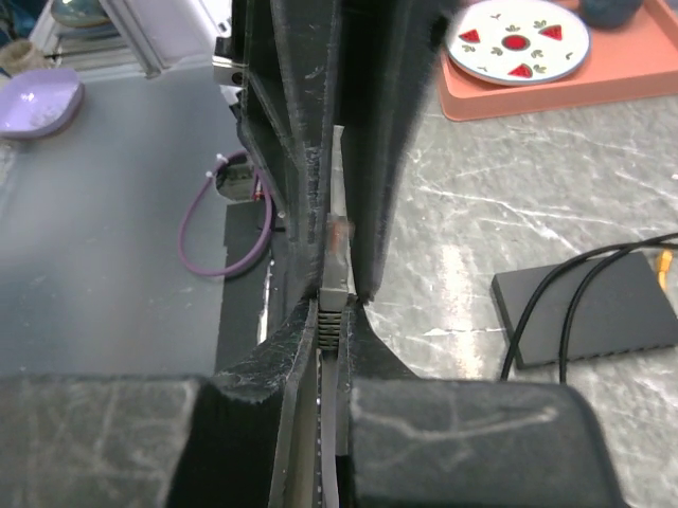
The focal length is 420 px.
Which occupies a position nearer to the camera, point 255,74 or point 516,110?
point 255,74

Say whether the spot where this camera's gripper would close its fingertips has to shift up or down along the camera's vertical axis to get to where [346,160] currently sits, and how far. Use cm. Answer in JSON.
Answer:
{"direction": "up", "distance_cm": 5.1}

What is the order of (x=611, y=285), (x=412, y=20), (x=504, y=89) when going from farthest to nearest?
1. (x=504, y=89)
2. (x=611, y=285)
3. (x=412, y=20)

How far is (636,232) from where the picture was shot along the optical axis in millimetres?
480

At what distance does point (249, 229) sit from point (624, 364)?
44.8cm

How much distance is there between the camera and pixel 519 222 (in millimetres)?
505

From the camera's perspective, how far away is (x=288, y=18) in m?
0.107

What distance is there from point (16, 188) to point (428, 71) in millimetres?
743

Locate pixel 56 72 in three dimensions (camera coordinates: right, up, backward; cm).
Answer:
(-49.7, 30.8, -70.6)

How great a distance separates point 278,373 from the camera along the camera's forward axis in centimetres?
7.9

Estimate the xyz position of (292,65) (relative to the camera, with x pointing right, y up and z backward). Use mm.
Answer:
(-14, 50, -110)

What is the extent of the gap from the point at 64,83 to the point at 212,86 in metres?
0.255

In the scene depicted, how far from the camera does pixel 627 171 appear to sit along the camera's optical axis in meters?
0.521

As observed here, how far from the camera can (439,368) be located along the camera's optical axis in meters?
0.434

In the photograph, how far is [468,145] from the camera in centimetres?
57.2

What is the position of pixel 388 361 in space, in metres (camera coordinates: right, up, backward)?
(0.009, -0.023, -0.086)

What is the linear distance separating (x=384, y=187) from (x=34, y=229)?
0.655 m

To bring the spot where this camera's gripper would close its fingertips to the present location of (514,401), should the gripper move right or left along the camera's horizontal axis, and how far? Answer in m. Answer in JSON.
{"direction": "right", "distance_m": 0.019}

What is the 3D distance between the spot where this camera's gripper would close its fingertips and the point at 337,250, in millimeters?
25

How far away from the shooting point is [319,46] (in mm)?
110

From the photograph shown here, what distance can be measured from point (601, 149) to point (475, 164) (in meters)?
0.165

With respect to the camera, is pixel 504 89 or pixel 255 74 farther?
pixel 504 89

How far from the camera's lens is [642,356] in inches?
16.31

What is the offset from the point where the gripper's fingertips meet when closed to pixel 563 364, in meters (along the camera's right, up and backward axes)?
(0.211, -0.089, -0.245)

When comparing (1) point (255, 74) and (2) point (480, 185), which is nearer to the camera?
(1) point (255, 74)

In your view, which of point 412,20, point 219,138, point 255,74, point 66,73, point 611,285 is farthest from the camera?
point 66,73

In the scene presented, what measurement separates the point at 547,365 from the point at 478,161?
275mm
